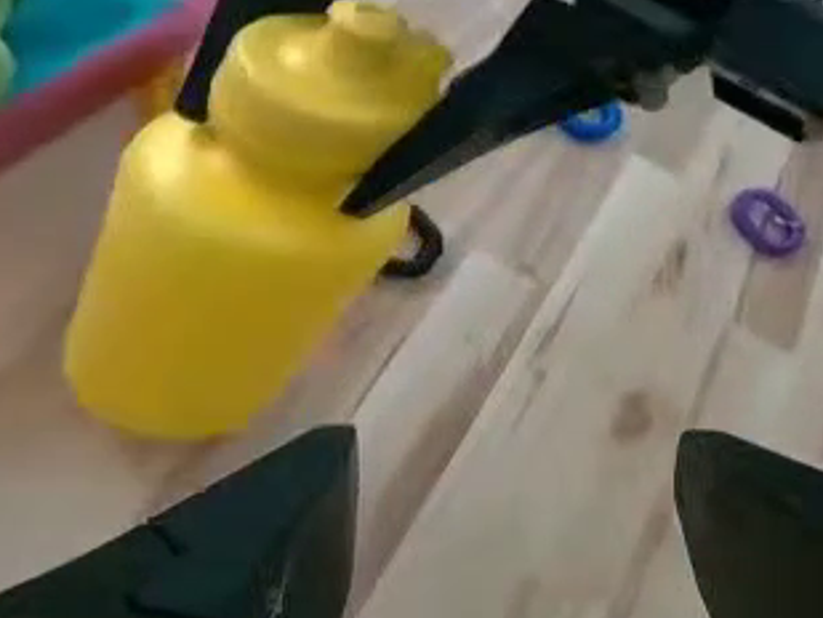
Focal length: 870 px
- With 12 o'clock as straight ahead, which is closer to the direction of the yellow plastic bottle at (233,267) for a viewer in front of the camera looking back at it: 3 o'clock or 9 o'clock? Format: JSON
- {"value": "3 o'clock"}
- Which way must the camera pan, right or left, for the yellow plastic bottle at (233,267) to leave the frame without ever passing the middle? Format: JSON
- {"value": "right"}
